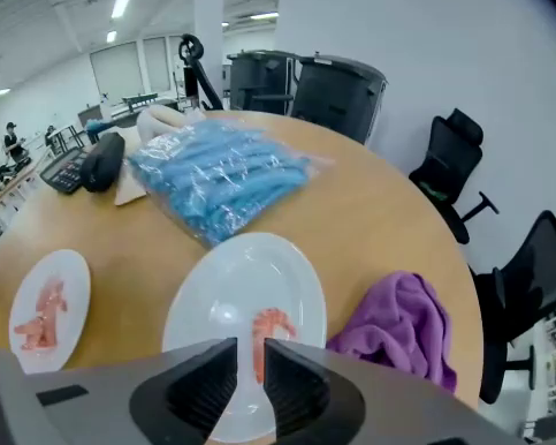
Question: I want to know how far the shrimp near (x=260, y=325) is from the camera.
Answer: 126 mm

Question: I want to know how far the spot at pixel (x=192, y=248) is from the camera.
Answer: 167 mm

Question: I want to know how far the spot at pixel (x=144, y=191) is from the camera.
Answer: 206 mm

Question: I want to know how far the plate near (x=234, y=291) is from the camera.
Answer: 140 mm

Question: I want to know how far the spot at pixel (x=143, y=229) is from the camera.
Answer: 172 mm

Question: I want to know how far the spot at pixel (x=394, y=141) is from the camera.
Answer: 1547 mm

